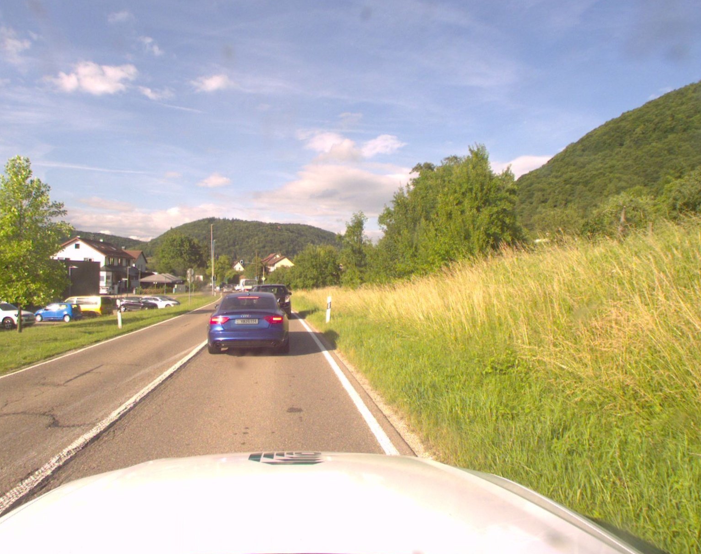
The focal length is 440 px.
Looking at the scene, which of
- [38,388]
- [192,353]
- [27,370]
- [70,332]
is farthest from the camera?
[70,332]

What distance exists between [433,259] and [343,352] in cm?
1014

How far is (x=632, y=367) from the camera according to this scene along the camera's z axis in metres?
4.63

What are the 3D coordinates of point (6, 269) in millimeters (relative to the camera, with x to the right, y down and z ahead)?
(-16573, -362, 19014)

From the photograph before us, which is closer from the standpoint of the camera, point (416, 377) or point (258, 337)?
point (416, 377)

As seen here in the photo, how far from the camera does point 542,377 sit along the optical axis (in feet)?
19.6

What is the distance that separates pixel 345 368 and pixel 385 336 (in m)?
2.88

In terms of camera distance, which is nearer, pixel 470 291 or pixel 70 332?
pixel 470 291

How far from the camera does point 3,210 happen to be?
16961mm

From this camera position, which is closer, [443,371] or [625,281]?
[443,371]

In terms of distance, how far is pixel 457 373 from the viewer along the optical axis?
684 centimetres

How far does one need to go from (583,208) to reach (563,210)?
215 centimetres

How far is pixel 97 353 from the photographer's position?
953cm

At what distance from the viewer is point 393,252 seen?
24323 millimetres

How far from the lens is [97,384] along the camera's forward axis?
6.37 metres

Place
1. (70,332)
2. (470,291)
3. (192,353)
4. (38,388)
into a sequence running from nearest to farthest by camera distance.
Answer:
(38,388) < (192,353) < (470,291) < (70,332)

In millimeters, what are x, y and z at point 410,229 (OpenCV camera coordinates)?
(2888, -2408, 23831)

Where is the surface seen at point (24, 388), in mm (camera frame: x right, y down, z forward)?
(-4922, 1662, 5992)

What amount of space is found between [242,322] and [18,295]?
1414 centimetres

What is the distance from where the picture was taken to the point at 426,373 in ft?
22.7

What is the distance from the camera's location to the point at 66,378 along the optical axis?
21.9 ft

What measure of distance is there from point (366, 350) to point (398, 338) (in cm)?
111

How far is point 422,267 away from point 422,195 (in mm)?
7673
